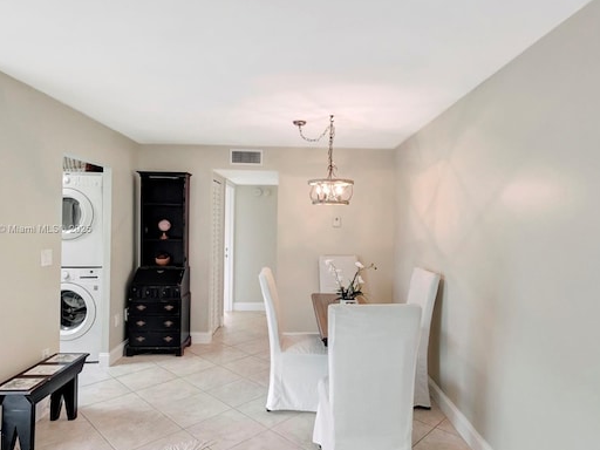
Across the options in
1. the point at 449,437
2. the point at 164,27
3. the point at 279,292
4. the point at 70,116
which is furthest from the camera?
the point at 279,292

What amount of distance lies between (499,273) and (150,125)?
337 centimetres

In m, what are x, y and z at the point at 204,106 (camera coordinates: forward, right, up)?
(2.98, -0.78, 0.97)

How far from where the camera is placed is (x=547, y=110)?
5.63ft

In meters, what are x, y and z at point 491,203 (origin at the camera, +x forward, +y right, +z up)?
(2.23, 1.23, 0.14)

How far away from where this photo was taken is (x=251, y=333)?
4.99 m

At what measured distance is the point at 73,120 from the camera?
321cm

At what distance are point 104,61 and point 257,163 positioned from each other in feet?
7.83

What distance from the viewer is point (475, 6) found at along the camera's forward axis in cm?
152

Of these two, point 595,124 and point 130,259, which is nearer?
point 595,124

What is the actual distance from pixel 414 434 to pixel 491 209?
1.70 metres

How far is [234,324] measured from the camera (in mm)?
5455

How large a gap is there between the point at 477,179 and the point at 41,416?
12.2ft

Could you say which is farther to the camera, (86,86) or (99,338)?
(99,338)

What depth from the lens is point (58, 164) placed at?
3.01 meters

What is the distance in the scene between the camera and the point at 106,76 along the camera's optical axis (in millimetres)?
2455

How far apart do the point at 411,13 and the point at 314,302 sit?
2474 millimetres

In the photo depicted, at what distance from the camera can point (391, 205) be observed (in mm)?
4496

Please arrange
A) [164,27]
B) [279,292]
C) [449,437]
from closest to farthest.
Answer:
[164,27] < [449,437] < [279,292]

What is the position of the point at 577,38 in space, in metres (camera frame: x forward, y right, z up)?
(1.53, 1.23, 0.83)

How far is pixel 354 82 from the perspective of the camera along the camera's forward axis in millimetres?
2387

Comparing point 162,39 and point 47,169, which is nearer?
point 162,39

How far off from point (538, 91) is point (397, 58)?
0.76m
